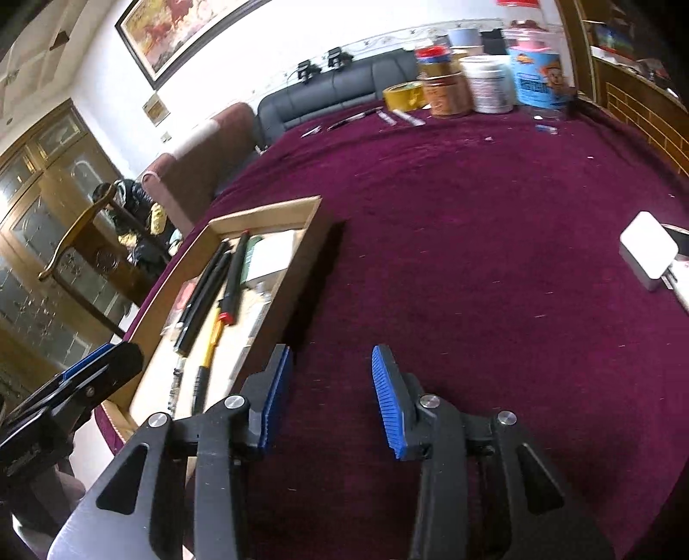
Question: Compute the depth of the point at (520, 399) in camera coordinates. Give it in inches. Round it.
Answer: The depth is 4 inches.

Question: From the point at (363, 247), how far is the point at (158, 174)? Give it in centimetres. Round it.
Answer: My estimate is 130 centimetres.

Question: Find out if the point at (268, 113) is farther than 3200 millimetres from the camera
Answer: nope

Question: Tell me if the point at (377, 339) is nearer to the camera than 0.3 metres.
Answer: yep

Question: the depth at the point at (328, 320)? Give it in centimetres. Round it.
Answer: 21 centimetres.

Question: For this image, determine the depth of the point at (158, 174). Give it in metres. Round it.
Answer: The depth is 1.04 metres.

